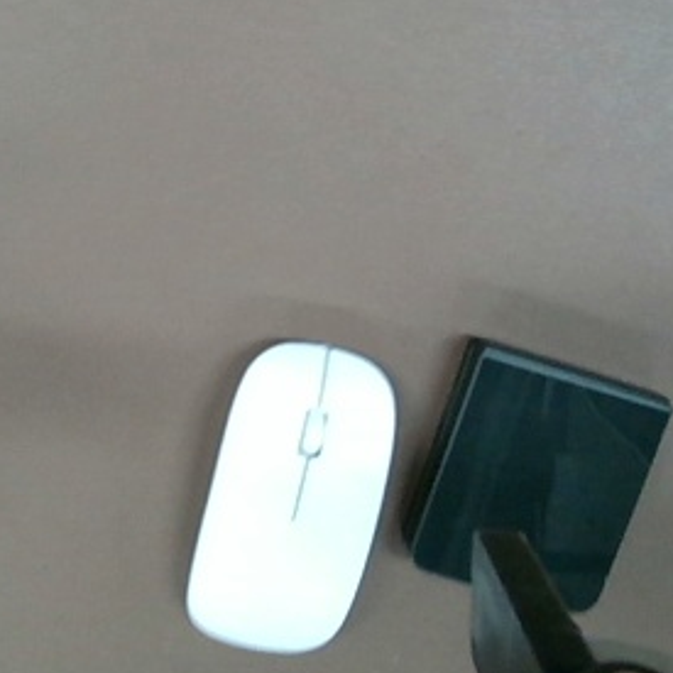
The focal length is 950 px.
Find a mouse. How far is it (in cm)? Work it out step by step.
Position in the image: (304, 458)
Endpoints: (258, 649), (332, 345)
Span in the image = sqrt((332 - 258)^2 + (649 - 345)^2) = 313 px
Actual span ≈ 10.7 cm
Depth = focal length * actual span / span in the image = 950 * 10.7 / 313 = 32.5 cm
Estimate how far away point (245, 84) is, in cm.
31.9
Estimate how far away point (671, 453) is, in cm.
34.0
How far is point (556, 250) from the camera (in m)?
0.33
